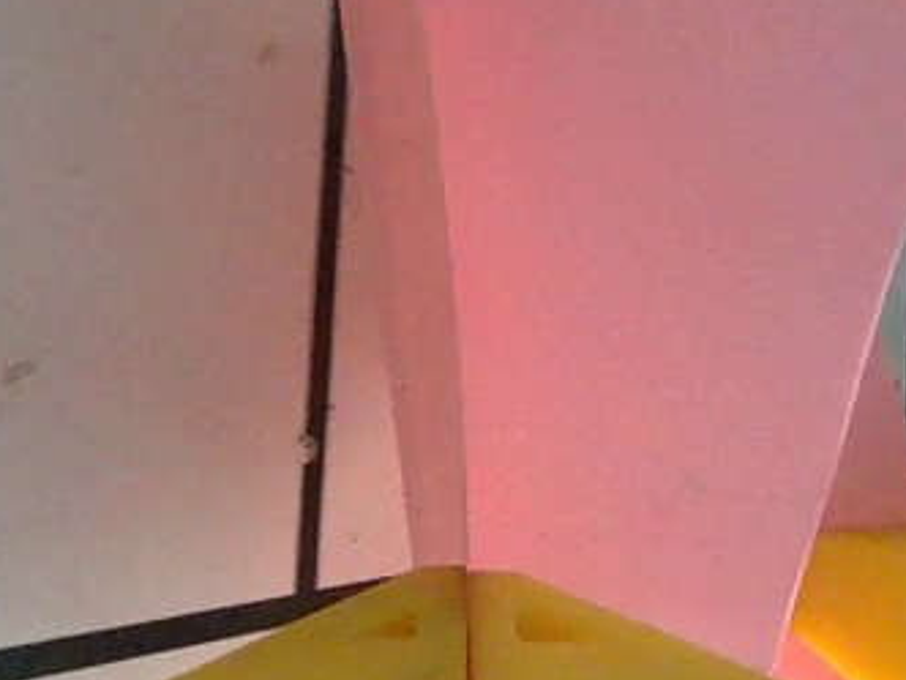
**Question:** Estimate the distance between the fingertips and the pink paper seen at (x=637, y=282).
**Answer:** 0.048 m

